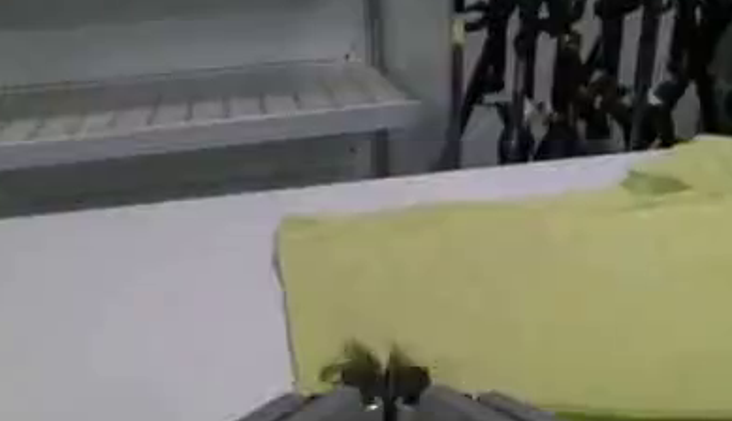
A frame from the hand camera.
[request] Could you estimate how far pixel (x=253, y=19) is from the camera? Measure in inches.
[reply] 47.4 inches.
[request] If you measured straight from pixel (x=685, y=29) to pixel (x=209, y=126) with a ruler, what would you get? Measure in inches.
[reply] 39.1 inches.
[request] Range to pixel (x=685, y=29)? Measure in inches.
[reply] 50.8 inches.
[request] If you stretched a string from pixel (x=593, y=373) straight to pixel (x=253, y=19), how long would it be? Measure in inches.
[reply] 42.3 inches.
[request] depth of pixel (x=183, y=299)
Measure in inches.
[reply] 13.9 inches.
